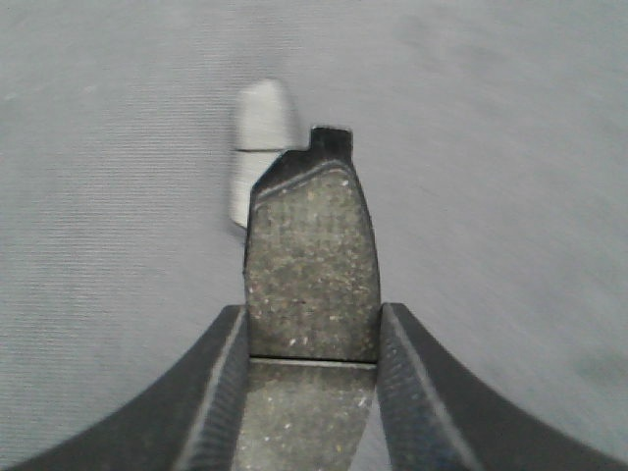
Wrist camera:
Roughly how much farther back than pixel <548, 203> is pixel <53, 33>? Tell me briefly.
Depth difference is 2.2 inches.
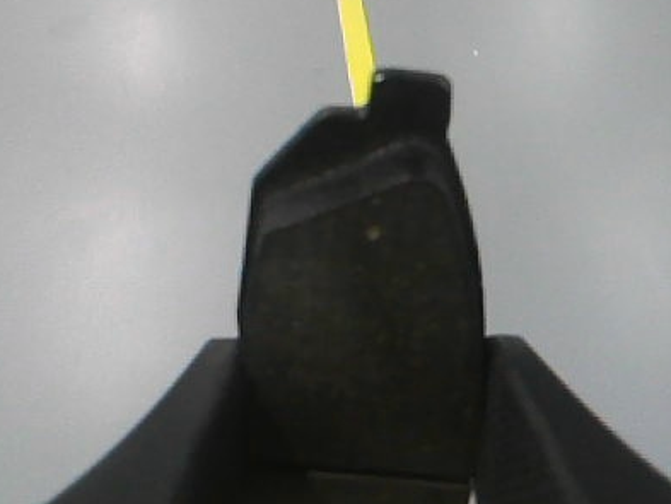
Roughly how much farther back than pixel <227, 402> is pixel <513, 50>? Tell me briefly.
Depth difference is 60.0 inches.
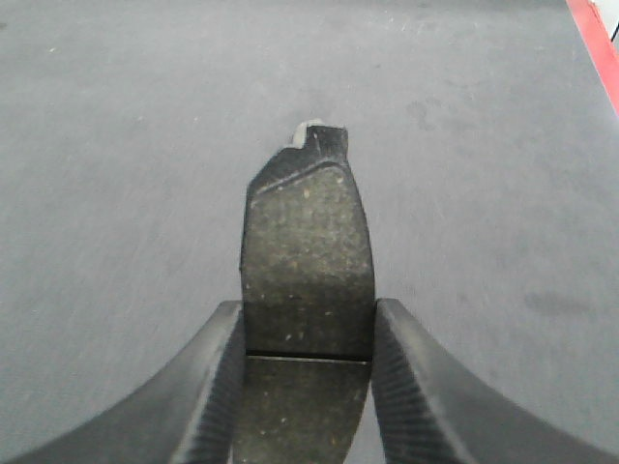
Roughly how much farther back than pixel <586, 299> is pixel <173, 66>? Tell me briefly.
Depth difference is 7.7 inches.
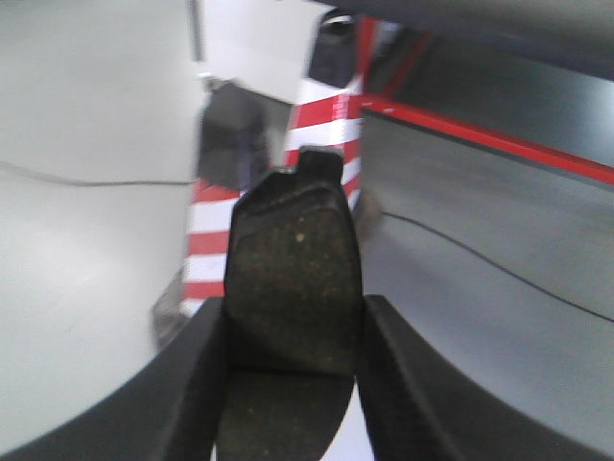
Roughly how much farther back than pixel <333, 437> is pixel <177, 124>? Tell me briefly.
Depth difference is 66.2 inches.
